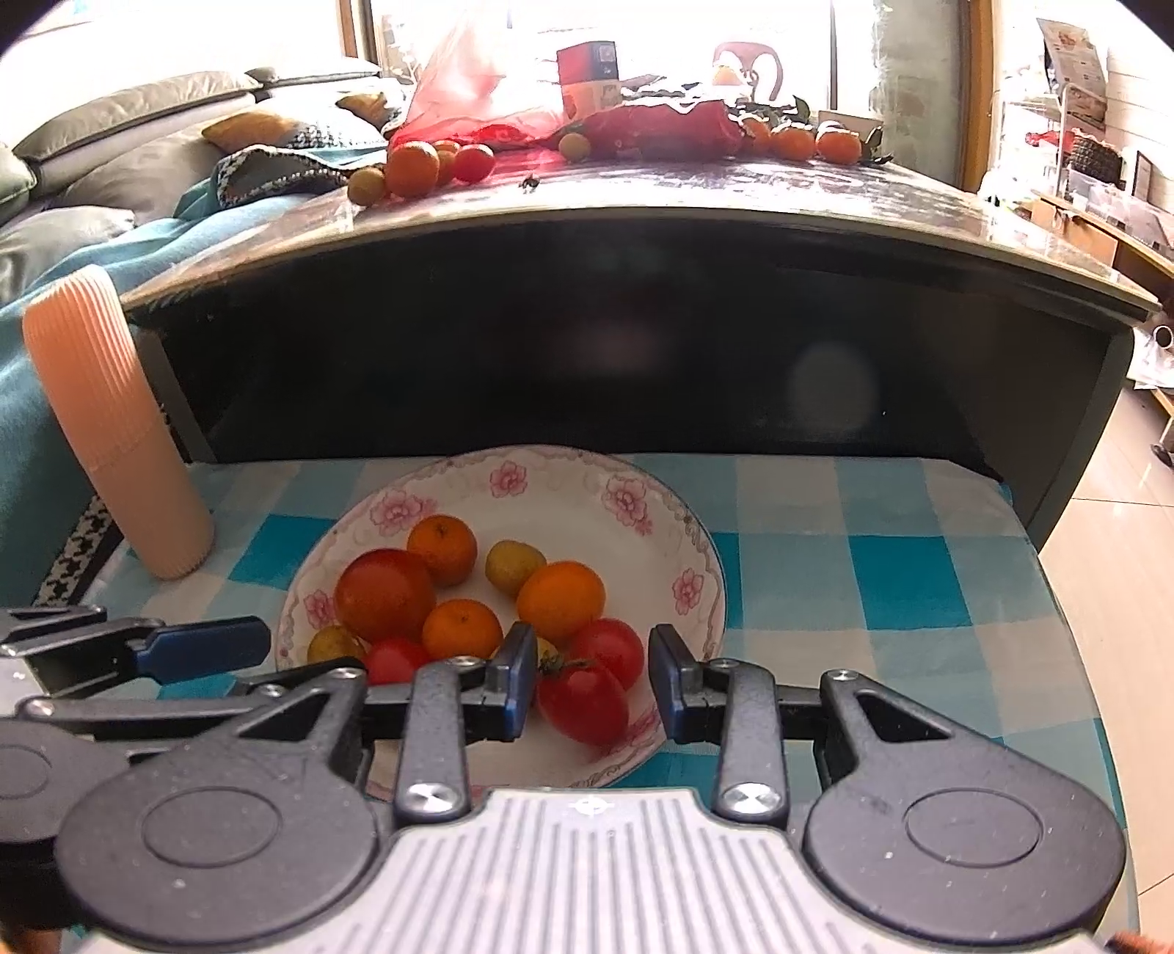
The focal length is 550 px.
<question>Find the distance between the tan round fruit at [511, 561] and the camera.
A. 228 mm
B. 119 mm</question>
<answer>A</answer>
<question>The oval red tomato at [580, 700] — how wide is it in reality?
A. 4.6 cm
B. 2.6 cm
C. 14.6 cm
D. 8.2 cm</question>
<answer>B</answer>
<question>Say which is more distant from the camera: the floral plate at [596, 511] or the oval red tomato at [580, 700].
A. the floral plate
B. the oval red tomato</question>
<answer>A</answer>
